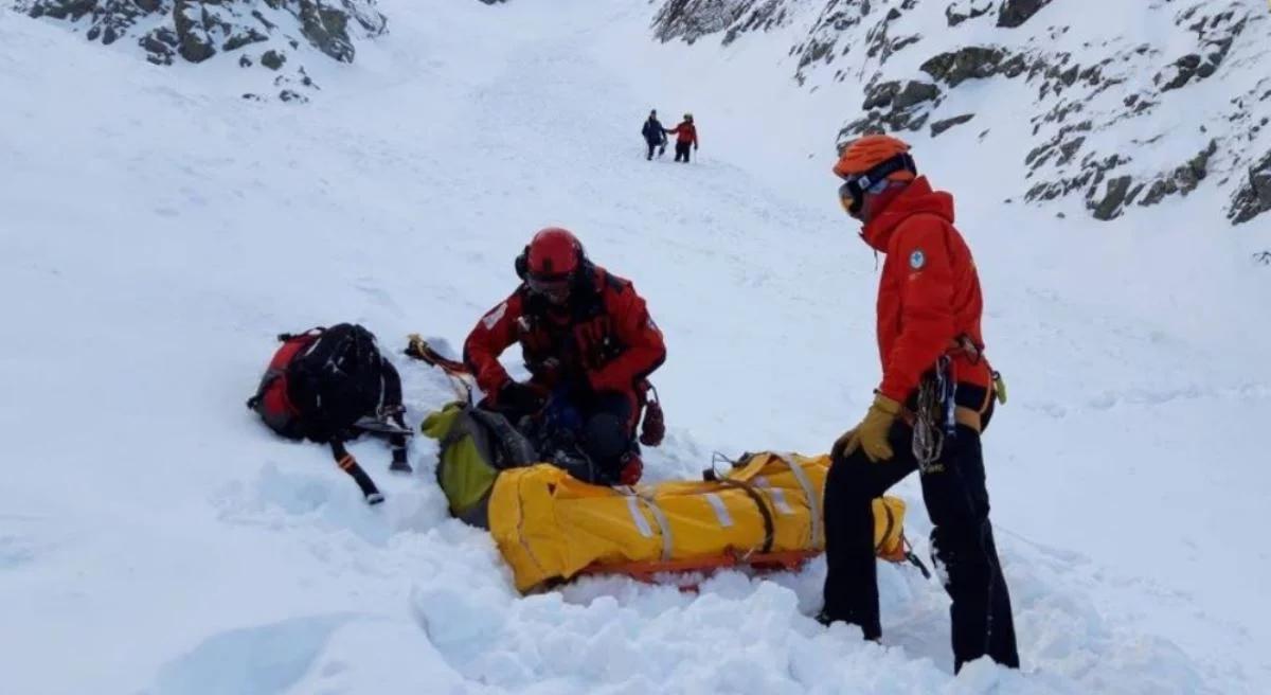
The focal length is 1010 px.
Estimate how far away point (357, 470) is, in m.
4.207
